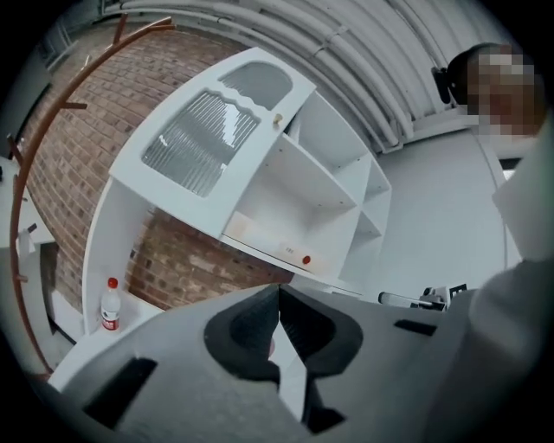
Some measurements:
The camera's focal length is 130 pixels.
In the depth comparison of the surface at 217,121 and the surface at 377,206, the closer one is the surface at 217,121.
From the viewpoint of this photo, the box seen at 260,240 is 0.293 m away.
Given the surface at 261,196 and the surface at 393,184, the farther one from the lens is the surface at 393,184.
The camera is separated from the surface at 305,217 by 0.632 m.
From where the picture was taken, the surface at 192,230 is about 0.487 m away.
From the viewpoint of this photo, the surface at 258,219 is 0.533 m away.
